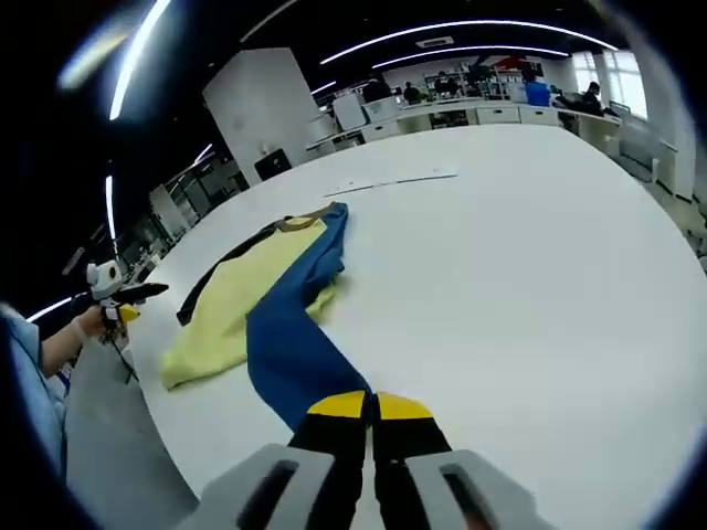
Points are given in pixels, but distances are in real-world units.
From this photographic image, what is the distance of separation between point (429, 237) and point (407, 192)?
0.153m

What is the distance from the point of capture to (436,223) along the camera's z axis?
252 millimetres

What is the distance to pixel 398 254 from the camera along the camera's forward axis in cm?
23.4

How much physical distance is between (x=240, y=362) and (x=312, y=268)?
127mm

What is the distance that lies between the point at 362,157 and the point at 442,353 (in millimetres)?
722

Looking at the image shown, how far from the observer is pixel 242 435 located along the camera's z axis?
0.478 ft

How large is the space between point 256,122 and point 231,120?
50.3cm

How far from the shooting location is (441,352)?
0.470 feet

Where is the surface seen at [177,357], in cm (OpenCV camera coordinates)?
(-24.2, 9.6, 21.8)

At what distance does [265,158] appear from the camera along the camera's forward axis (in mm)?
2180

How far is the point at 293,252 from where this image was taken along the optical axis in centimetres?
30.2

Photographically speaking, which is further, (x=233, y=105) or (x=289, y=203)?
(x=233, y=105)

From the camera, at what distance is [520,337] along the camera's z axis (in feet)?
0.412

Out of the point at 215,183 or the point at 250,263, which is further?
the point at 215,183

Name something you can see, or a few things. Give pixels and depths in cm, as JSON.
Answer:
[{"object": "thin pale strip", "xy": [400, 181], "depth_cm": 41.6}]

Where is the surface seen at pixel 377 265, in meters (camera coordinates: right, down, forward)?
(0.012, -0.017, 0.234)

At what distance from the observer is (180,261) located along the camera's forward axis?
2.442 ft

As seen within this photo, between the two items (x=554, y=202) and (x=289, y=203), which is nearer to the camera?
(x=554, y=202)
